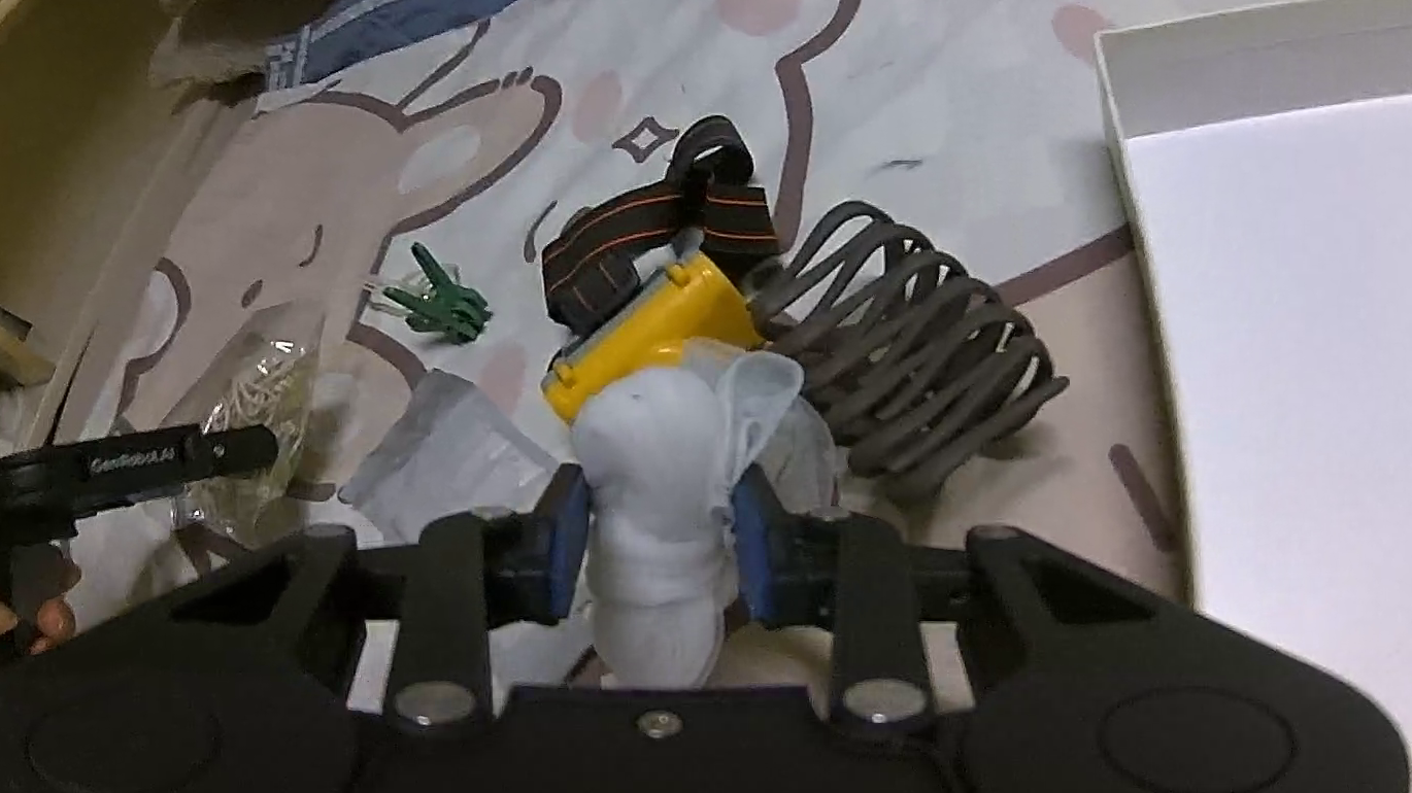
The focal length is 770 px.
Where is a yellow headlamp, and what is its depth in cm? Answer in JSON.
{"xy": [654, 331], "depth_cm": 25.4}
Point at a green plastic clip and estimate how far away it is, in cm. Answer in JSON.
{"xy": [442, 305], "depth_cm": 35.4}
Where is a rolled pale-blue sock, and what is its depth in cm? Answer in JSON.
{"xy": [675, 506], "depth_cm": 12.9}
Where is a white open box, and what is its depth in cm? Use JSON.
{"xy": [1288, 238], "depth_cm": 19.3}
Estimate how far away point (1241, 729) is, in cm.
4.2
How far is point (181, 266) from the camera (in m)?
0.497
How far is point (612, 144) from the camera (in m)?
0.389
